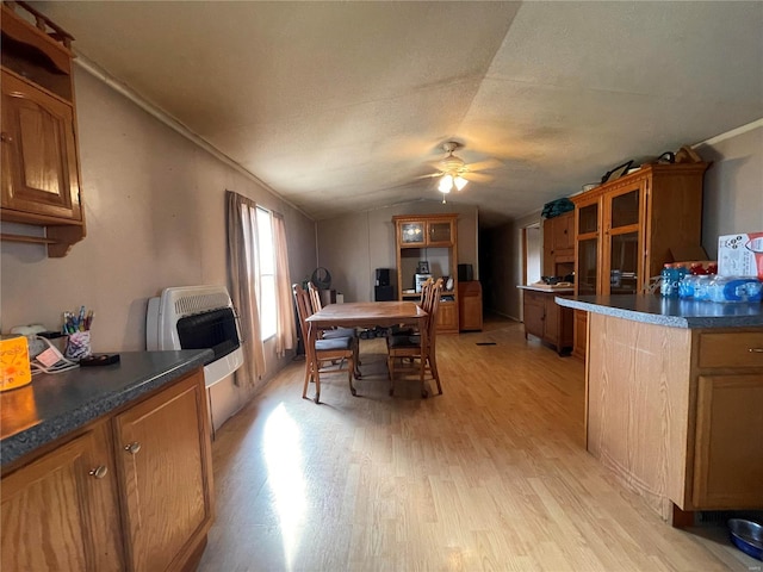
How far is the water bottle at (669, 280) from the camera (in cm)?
210.2
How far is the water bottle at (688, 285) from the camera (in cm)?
199.7
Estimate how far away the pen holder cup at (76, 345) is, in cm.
124.4
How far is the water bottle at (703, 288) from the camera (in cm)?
189.0
